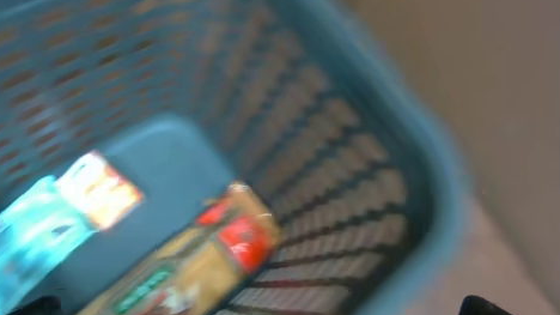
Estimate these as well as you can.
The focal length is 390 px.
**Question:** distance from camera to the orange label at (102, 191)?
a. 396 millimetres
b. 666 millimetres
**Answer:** a.

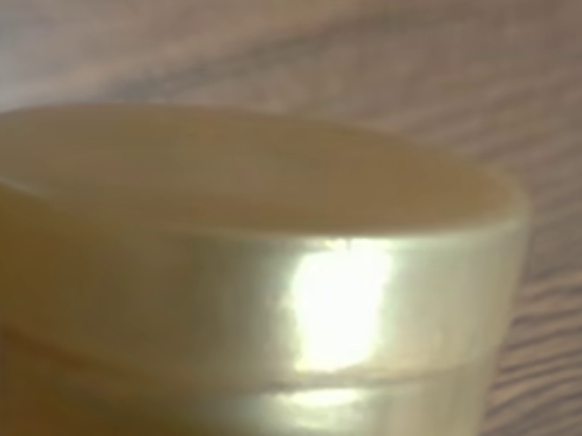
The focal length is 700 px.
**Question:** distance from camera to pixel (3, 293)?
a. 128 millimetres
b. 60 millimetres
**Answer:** b.

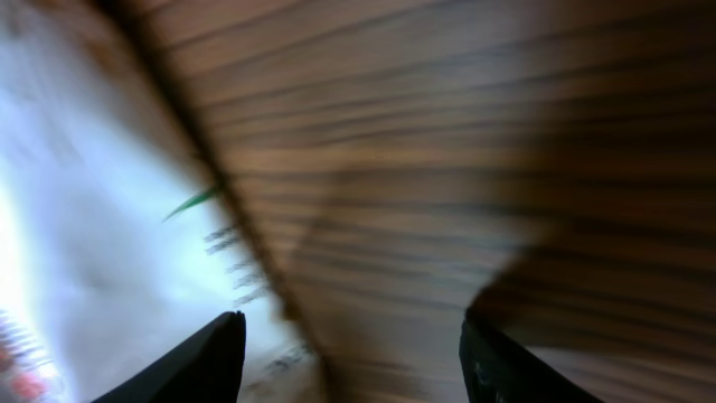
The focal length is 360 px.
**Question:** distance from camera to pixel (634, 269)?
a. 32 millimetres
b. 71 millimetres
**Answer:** b.

